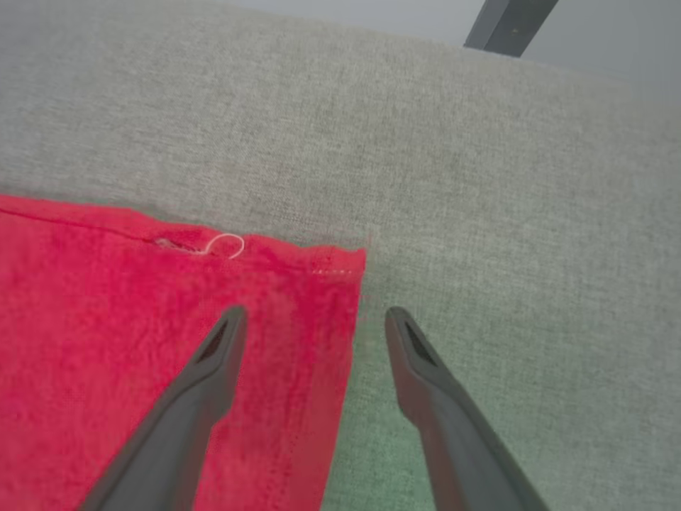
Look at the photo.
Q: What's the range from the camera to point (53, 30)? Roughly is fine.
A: Around 16 centimeters.
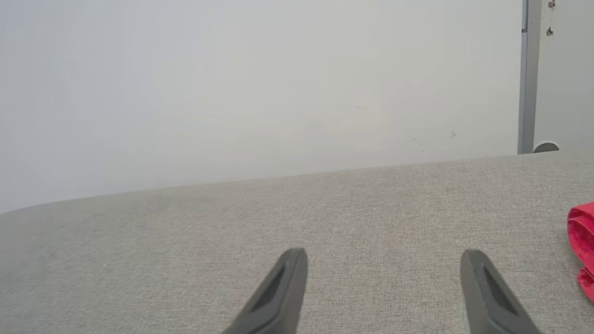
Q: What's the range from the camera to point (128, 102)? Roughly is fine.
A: Around 74 centimeters.
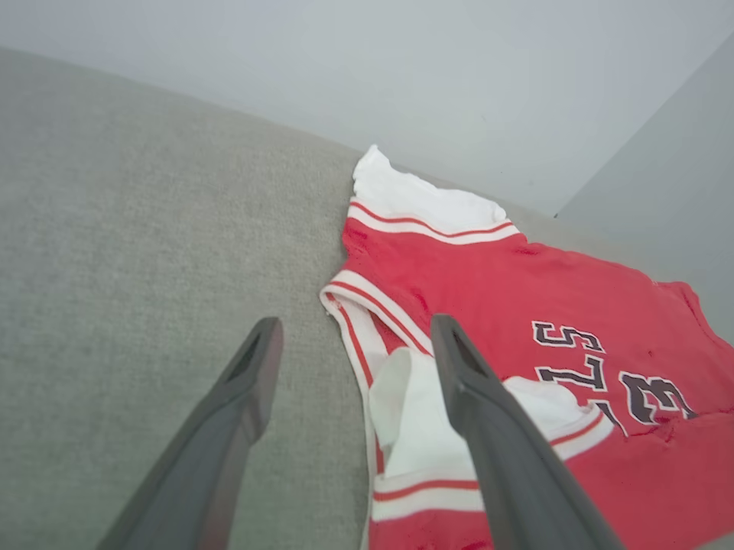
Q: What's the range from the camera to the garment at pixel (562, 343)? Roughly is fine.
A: Around 27 centimeters.
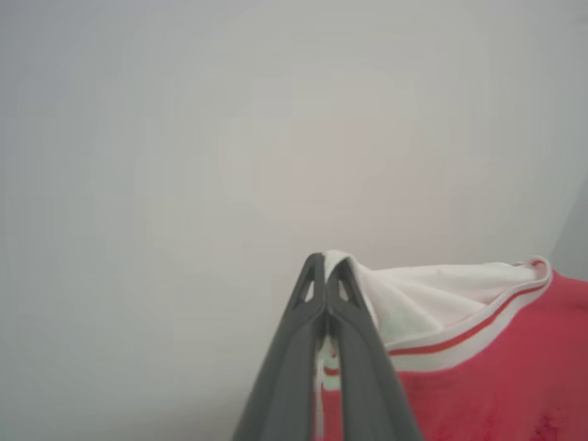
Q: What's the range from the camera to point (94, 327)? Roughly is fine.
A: Around 35 centimeters.
